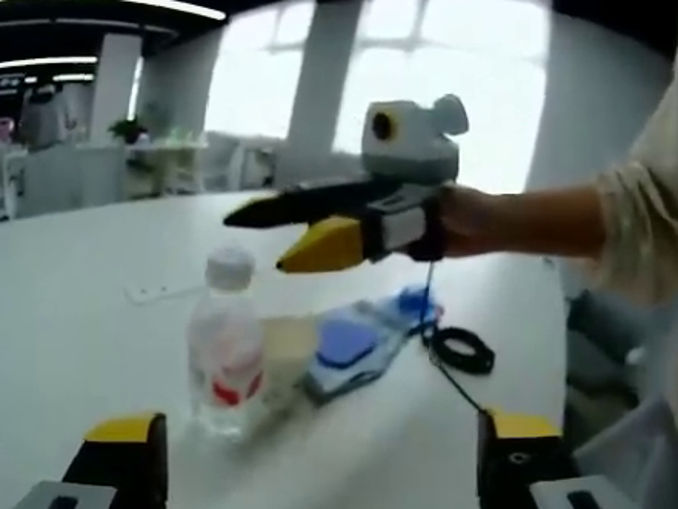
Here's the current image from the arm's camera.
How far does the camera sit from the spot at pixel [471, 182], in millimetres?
2318

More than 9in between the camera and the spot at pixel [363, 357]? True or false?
True.

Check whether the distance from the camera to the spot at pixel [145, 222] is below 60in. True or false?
True.

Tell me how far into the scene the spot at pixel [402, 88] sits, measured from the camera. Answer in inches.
98.0

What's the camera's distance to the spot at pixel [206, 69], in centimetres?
382.7

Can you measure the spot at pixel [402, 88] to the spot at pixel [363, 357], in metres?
2.638

